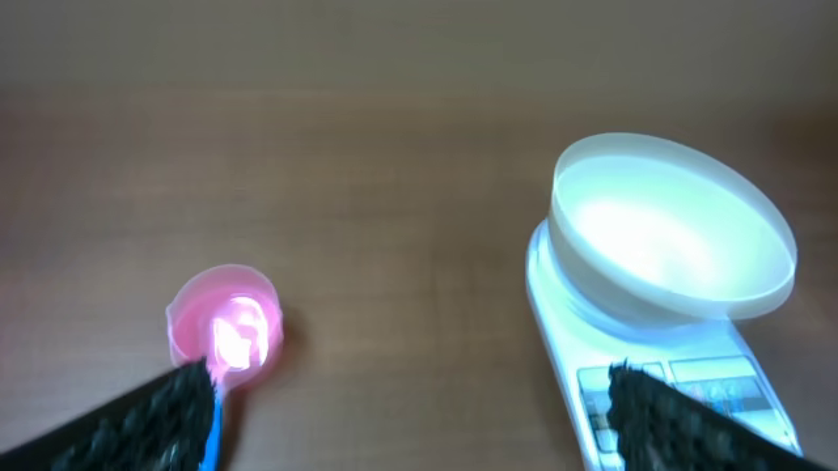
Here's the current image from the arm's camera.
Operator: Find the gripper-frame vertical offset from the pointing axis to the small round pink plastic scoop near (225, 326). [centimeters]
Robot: down: 13 cm
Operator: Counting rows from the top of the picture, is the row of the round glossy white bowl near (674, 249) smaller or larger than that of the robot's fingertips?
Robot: smaller
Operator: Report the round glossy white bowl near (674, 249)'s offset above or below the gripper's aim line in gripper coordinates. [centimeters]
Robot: down: 10 cm
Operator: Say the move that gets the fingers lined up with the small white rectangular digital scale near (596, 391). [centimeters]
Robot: right: 12 cm, down: 15 cm
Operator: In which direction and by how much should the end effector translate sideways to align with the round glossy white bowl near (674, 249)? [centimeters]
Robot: right: 22 cm
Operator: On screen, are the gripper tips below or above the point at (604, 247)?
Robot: below
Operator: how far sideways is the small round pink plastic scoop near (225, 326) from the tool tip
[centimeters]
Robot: left: 14 cm
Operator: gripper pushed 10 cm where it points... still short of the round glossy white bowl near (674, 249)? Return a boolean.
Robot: true
